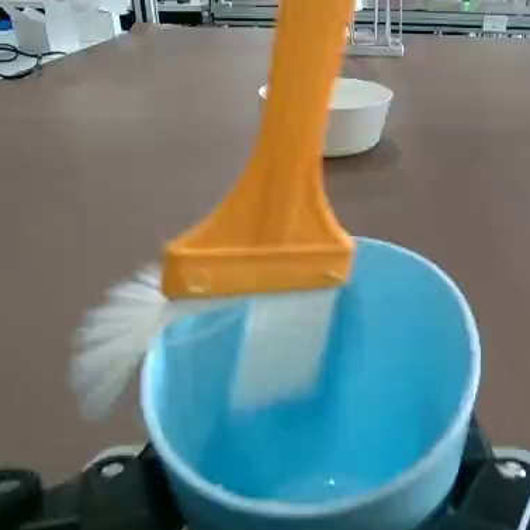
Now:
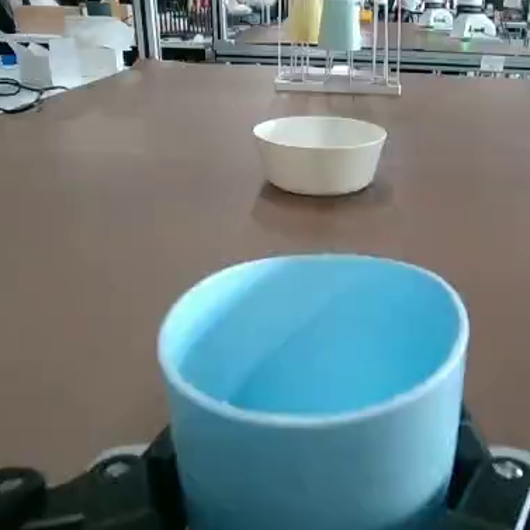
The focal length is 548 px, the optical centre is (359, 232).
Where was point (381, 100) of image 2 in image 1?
[384, 61]
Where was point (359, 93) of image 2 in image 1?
[361, 55]
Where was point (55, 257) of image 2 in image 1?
[65, 221]
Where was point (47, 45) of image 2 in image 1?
[42, 10]
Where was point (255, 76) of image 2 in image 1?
[254, 39]
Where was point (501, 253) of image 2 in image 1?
[508, 212]
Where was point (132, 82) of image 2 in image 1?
[131, 46]
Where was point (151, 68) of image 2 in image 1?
[148, 32]
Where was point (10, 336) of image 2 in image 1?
[27, 297]
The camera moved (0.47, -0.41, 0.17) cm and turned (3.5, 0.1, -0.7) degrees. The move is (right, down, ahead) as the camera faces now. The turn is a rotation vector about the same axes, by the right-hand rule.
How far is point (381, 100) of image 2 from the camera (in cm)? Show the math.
Match in image 1: (384, 61)
Lens distortion: small
Corrected for the turn = (384, 61) rotated by (-3.5, -0.1, 0.7) degrees = (384, 97)
Disparity in x = 384 - 381 = 3 px, too small to triangulate
Estimated depth ≈ 92.2 cm
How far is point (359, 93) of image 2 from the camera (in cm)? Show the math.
Match in image 1: (361, 55)
Lens distortion: small
Corrected for the turn = (361, 55) rotated by (-3.5, -0.1, 0.7) degrees = (362, 91)
Disparity in x = 362 - 359 = 3 px, too small to triangulate
Estimated depth ≈ 97.1 cm
